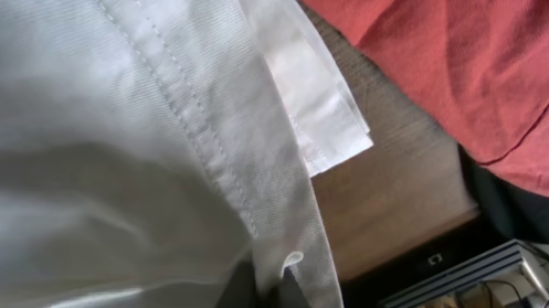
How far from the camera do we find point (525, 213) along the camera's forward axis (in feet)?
0.651

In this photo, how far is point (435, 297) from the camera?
0.277 meters

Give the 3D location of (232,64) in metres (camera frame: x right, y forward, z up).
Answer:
(-0.011, 0.095, 0.024)

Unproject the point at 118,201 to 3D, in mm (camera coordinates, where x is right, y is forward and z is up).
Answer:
(-56, 126, -17)

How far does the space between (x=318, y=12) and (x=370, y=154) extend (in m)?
0.080

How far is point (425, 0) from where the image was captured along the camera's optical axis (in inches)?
3.94

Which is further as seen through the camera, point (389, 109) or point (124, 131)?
point (389, 109)

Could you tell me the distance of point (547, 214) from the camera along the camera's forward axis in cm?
19.6

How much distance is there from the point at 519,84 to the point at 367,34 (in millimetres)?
60

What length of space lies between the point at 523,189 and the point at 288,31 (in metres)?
0.160

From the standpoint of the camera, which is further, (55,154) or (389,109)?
(389,109)

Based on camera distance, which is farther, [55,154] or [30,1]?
[55,154]

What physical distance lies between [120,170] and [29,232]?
0.046 meters

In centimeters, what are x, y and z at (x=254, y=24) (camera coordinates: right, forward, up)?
(-0.5, 9.7, 3.5)

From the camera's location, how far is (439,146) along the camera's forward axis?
0.567 feet

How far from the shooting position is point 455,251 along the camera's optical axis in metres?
0.249

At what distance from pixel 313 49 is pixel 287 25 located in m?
0.011

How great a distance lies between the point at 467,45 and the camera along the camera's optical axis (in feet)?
0.367

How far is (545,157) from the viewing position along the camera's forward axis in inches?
6.38

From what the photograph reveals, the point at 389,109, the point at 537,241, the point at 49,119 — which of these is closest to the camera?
the point at 49,119

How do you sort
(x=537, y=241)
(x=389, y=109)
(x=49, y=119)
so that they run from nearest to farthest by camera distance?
(x=49, y=119), (x=389, y=109), (x=537, y=241)

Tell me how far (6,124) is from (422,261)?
0.840 ft

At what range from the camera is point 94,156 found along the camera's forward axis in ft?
0.379
